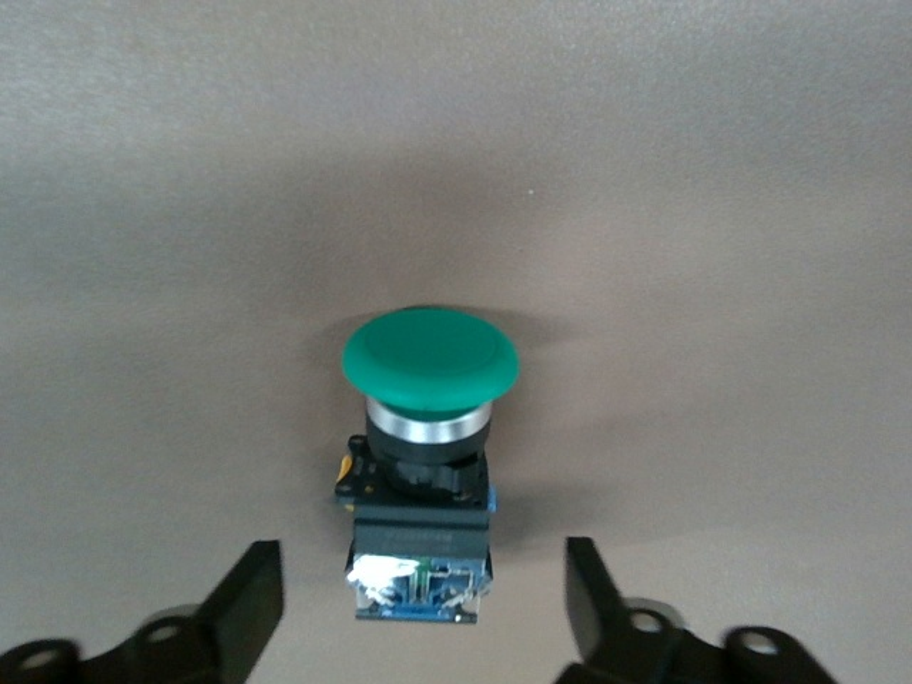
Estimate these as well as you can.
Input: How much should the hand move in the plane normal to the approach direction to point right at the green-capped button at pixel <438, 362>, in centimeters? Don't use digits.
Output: One centimetre right, six centimetres up.
